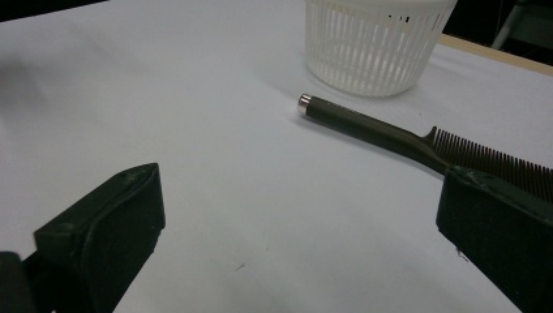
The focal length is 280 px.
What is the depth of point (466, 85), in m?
0.30
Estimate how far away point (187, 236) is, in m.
0.18
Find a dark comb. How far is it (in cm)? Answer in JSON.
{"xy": [440, 150], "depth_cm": 22.5}
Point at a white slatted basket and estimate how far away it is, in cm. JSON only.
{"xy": [371, 37], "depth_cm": 24.0}
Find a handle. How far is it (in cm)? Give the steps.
Position in the image: (363, 127)
Opposite edges: (304, 95), (433, 150)
Apparent span = sqrt((433 - 304)^2 + (150 - 95)^2) = 140 px
Actual span ≈ 11.5 cm
Distance = focal length * actual span / apparent span = 280 * 11.5 / 140 = 23.0 cm
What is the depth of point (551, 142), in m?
0.24
